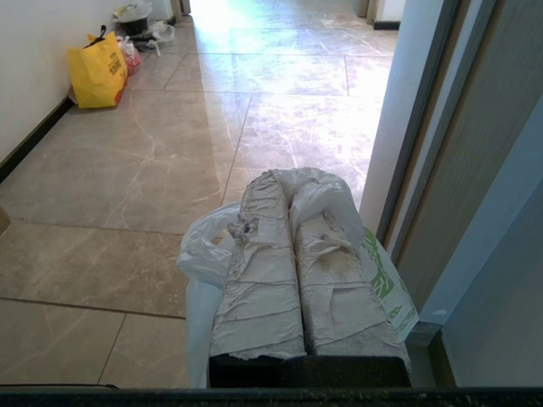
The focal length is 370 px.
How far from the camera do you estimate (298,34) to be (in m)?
2.101

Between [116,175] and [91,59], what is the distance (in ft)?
1.698

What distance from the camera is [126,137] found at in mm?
1380

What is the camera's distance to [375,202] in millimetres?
712

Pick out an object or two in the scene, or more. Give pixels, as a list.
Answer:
- trash bag (205, 256)

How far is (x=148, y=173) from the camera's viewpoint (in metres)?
1.224

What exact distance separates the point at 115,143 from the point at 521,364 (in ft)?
4.356

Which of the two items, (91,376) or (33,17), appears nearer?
(91,376)

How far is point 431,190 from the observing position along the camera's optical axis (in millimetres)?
519

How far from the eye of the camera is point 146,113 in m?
1.502

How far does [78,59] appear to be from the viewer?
53.67 inches

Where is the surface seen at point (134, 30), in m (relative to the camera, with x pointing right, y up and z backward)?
(-0.711, 0.898, -1.866)

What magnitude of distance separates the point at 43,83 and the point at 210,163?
2.500 feet

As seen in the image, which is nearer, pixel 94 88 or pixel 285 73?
pixel 94 88

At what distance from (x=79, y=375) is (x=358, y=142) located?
1107 mm

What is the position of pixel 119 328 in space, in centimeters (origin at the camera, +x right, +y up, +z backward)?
(-35.4, -28.9, -82.9)

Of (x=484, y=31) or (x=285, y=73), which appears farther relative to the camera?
(x=285, y=73)

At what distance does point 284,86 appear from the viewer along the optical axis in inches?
65.15
